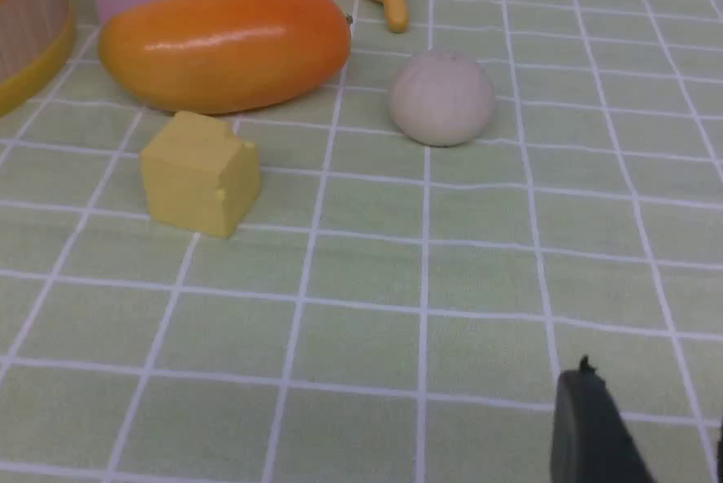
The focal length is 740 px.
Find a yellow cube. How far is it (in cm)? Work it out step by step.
Position in the image: (201, 169)
Edges: (140, 159), (260, 188)
Size in the image = √((260 − 140)² + (188 − 159)²) = 123 px
Actual size ≈ 5.1 cm
Distance from the camera = focal length × actual size ÷ size in the image = 740 × 5.1 ÷ 123 = 30.7 cm
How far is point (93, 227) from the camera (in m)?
0.31
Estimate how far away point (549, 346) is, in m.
0.28
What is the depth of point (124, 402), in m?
0.25
